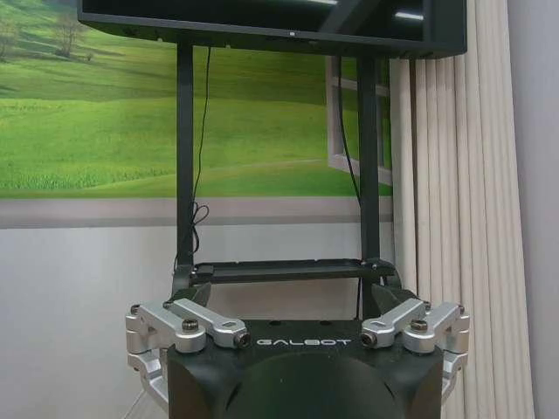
How far off is point column 293, row 51 from whoever took this picture? Report lengths in inches. Round it. Answer in JSON.
=> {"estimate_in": 35}
Given point column 238, row 29 and point column 479, row 30, return the one farther from the camera. Answer in JSON.
=> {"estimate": "point column 479, row 30"}
Depth estimate for point column 118, row 69, please. Report lengths in inches. Round it. Answer in JSON.
=> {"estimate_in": 40}
Point column 479, row 30 from point column 302, row 313, distance? Report lengths in inches. Round it. Answer in JSON.
=> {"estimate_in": 40}
From the camera's point of view, is point column 60, row 192 more than 70 inches away? Answer in JSON.
=> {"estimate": false}
